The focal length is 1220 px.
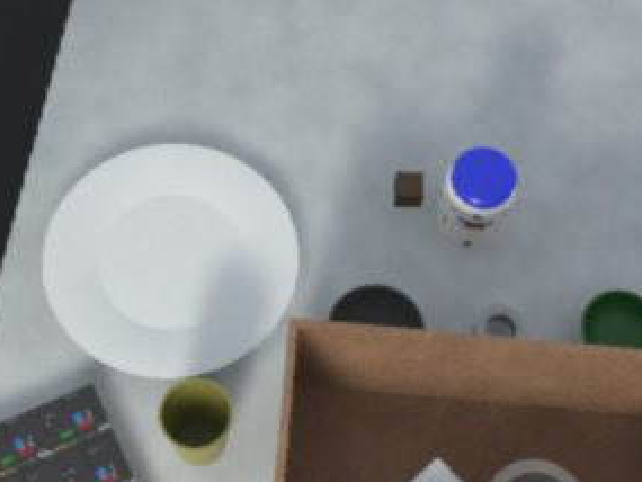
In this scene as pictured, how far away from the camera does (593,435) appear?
1217mm

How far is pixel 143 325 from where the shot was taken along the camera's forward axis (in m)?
1.241

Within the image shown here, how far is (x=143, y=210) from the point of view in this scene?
50.95 inches

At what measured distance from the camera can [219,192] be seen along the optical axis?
1302mm

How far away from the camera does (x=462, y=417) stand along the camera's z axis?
1218 millimetres

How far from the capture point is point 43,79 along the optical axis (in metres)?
1.764

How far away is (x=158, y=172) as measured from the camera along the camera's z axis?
4.284 ft

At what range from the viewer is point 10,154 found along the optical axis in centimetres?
164.4

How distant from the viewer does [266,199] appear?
129.6 centimetres
